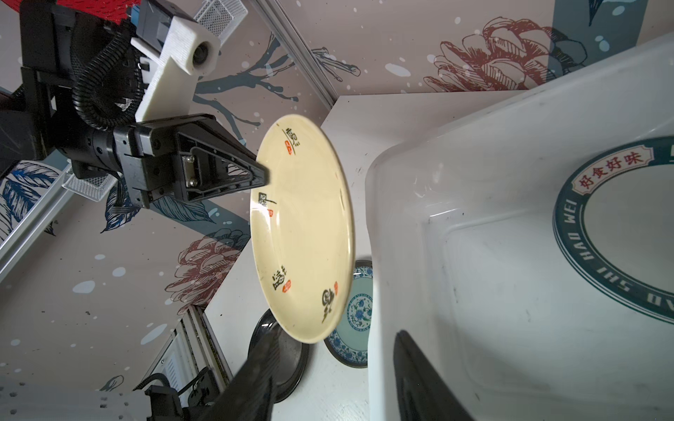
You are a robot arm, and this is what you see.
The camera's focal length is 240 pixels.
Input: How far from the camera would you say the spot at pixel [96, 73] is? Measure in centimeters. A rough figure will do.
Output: 20 cm
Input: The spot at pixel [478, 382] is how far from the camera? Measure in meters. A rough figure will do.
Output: 0.28 m
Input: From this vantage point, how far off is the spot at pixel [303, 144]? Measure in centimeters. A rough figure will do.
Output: 17 cm
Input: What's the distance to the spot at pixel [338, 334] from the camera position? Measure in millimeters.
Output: 394 mm
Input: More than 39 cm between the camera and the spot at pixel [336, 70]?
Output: yes
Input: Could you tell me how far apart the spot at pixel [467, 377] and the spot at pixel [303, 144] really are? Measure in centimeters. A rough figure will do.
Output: 32 cm
